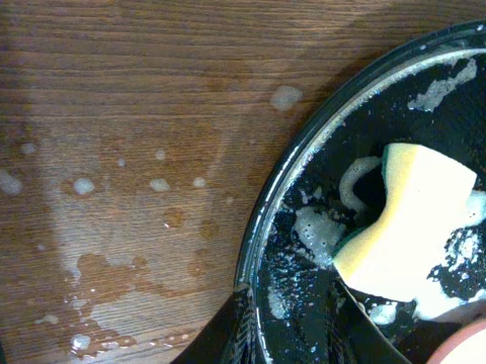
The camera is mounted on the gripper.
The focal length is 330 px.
gripper tip distance to the sponge seen at column 387, row 257: 4.5 inches
